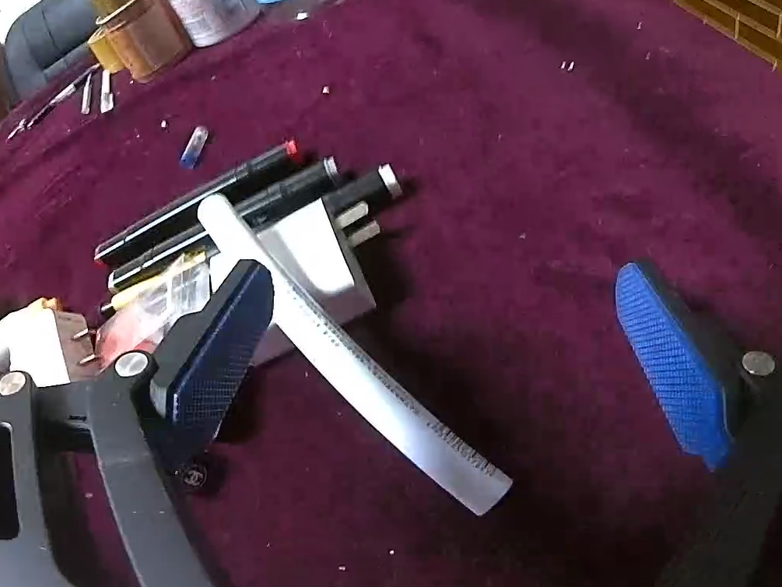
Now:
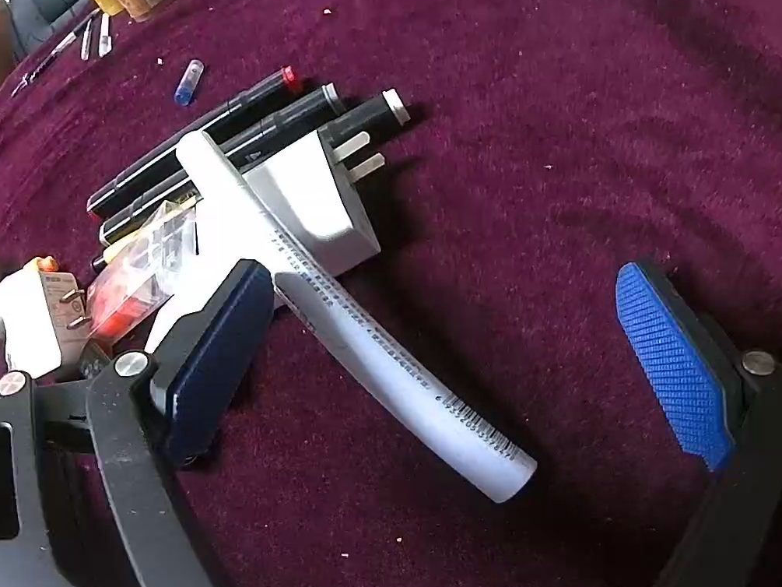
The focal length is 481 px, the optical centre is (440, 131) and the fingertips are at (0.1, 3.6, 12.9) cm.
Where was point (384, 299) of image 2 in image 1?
[379, 344]
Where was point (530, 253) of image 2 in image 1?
[507, 307]
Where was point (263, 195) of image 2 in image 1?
[274, 253]
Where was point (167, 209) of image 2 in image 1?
[182, 261]
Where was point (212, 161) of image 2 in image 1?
[228, 220]
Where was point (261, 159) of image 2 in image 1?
[268, 223]
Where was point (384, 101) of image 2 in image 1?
[379, 176]
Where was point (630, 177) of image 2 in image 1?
[595, 242]
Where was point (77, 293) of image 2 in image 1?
[87, 333]
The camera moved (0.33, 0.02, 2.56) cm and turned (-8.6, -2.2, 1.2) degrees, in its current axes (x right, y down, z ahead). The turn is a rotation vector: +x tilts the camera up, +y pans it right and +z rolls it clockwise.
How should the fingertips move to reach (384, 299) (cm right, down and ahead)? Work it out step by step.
In image 1: (379, 344)
Lens distortion: too large to triangulate
Estimated depth ≈ 14.4 cm
Right of the camera ≈ -1.8 cm
Down from the camera ≈ 5.3 cm
Offset = (right, down, depth) − fingertips = (-1.8, 5.3, 14.4) − (0.1, 3.6, 12.9) = (-1.9, 1.7, 1.5) cm
Between the fingers? no
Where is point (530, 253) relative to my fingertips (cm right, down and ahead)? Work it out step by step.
In image 1: (507, 307)
Lens distortion: too large to triangulate
Estimated depth ≈ 13.9 cm
Right of the camera = (x − centre x) × depth ÷ focal length = (530 − 440) × 13.9 ÷ 481 = 2.6 cm
Down from the camera = (y − centre y) × depth ÷ focal length = (253 − 131) × 13.9 ÷ 481 = 3.5 cm
Offset = (right, down, depth) − fingertips = (2.6, 3.5, 13.9) − (0.1, 3.6, 12.9) = (2.5, -0.1, 1.0) cm
Between the fingers? maybe
